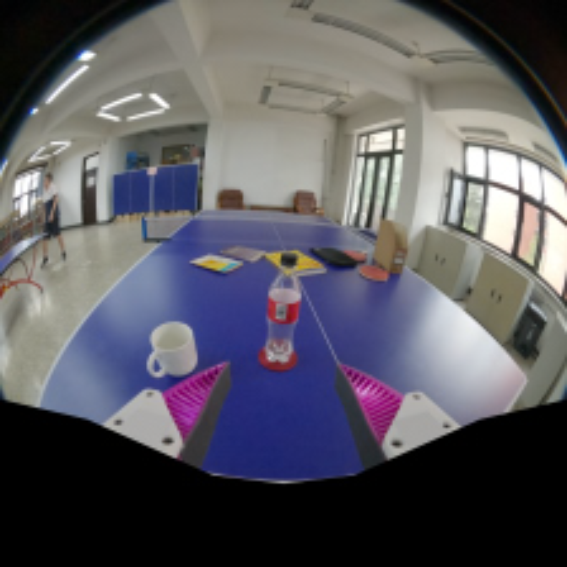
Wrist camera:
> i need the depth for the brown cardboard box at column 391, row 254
About 1.084 m
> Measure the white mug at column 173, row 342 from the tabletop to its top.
About 0.091 m
